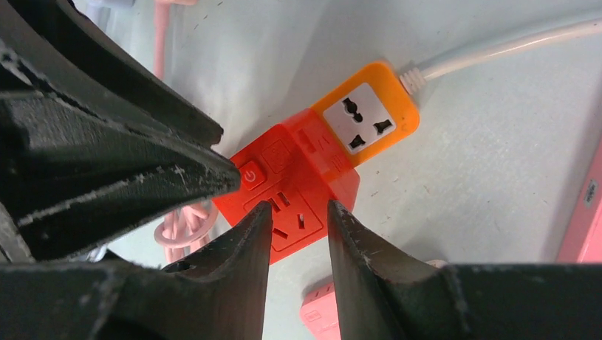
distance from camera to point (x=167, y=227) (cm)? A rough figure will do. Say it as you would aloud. Twenty-eight centimetres
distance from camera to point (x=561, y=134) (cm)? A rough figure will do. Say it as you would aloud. Nineteen centimetres
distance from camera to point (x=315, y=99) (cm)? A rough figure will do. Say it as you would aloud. Twenty-three centimetres
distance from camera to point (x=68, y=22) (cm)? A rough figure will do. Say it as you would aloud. Eleven centimetres
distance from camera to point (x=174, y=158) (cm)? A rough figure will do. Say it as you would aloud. Twelve centimetres
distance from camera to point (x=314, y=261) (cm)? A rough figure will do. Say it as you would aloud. Twenty-eight centimetres
